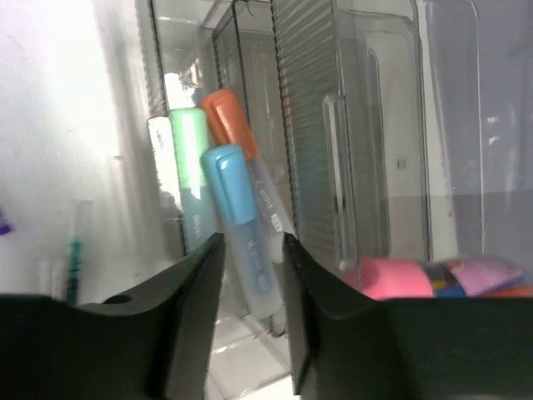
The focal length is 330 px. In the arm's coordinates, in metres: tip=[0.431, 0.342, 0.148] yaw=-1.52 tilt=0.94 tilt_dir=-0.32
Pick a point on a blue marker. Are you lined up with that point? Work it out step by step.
Blue marker: at (241, 225)
Where the gripper would land if lowered vertically: (216, 229)
Offset right in the picture ≈ 0.013 m
Offset up in the picture ≈ 0.002 m
Picture right, in the arm's axes = (cos(yaw), sin(yaw)) = (cos(-1.52), sin(-1.52)) = (0.051, -0.999)
Picture up, in the arm's axes = (-sin(yaw), cos(yaw)) = (0.999, 0.051)
Move = offset right × picture right + offset up × picture up = 0.013 × (0.051, -0.999) + 0.002 × (0.999, 0.051) = (0.003, -0.013) m
Target = tip + move = (0.431, 0.342) + (0.003, -0.013) = (0.434, 0.329) m
Length of the move = √(0.003² + (-0.013)²) = 0.013 m
Lined up (within 0.02 m)? 0.013 < 0.02, so yes
